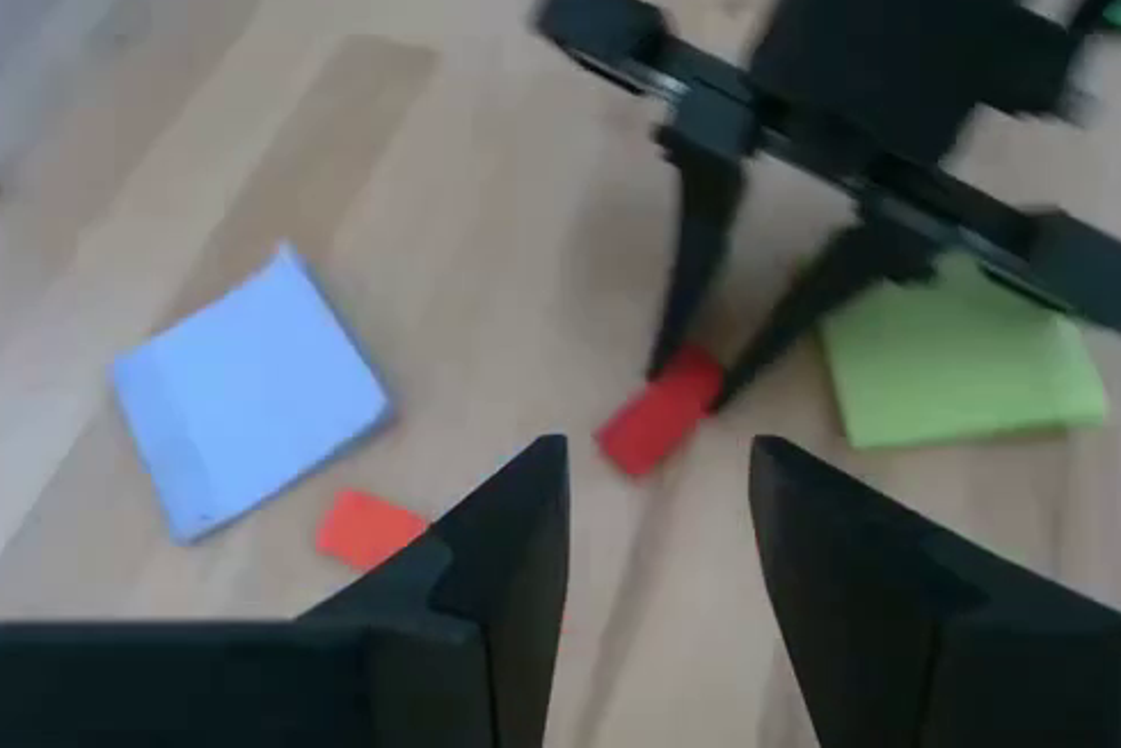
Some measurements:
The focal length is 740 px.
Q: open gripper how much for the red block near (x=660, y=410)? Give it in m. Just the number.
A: 0.020
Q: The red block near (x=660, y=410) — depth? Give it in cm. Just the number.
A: 23.7
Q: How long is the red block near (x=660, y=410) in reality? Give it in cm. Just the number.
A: 4.8
